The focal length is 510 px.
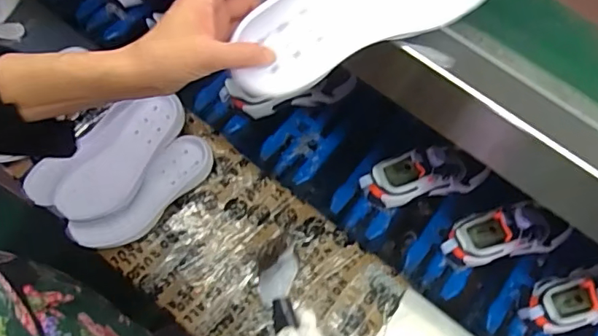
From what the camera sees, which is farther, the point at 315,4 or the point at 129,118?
the point at 129,118

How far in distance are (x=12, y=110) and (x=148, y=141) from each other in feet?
1.027

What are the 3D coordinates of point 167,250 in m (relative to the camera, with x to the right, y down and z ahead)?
(-0.184, 0.115, 0.720)

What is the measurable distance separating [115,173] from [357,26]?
1.490ft

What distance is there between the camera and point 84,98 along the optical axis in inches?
16.10

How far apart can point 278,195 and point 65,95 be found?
0.388 m

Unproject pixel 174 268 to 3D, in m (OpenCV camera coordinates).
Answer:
(-0.172, 0.139, 0.709)

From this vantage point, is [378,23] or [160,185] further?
[160,185]

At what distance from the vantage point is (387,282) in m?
0.711

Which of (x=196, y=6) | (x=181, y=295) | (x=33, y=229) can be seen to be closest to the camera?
(x=196, y=6)

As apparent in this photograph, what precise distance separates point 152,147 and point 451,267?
0.465 metres

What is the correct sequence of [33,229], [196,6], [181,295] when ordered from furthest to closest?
[33,229] → [181,295] → [196,6]

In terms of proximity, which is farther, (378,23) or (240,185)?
(240,185)

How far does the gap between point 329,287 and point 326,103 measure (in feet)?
0.984

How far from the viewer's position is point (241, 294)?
2.291ft

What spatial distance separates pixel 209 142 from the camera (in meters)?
0.774

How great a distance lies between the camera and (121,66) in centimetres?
38.7

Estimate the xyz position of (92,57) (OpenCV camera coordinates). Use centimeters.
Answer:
(-15.7, -8.4, 39.1)

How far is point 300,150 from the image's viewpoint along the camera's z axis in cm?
81.3

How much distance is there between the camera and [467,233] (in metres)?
0.700

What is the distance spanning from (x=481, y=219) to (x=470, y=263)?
0.228 ft

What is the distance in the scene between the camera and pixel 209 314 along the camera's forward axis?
68.8 centimetres

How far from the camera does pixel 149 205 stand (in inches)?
28.49
